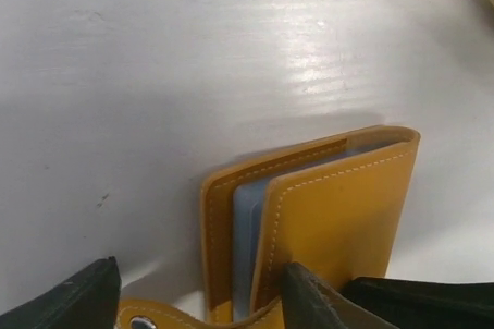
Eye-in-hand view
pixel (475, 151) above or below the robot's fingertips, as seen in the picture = above
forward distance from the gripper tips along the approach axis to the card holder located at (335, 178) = 0.019 metres
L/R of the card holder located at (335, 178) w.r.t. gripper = right
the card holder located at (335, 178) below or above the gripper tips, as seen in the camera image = above
